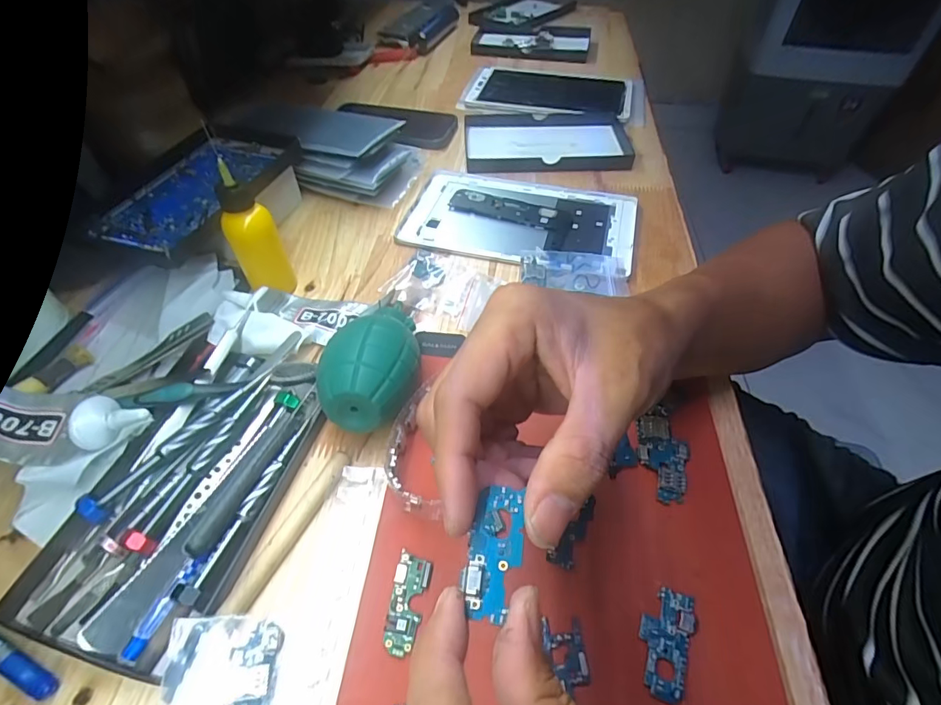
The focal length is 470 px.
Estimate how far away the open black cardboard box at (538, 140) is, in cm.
54.4
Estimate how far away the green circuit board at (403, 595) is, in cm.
22.9
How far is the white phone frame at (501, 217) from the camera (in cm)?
45.2
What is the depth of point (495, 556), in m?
0.154
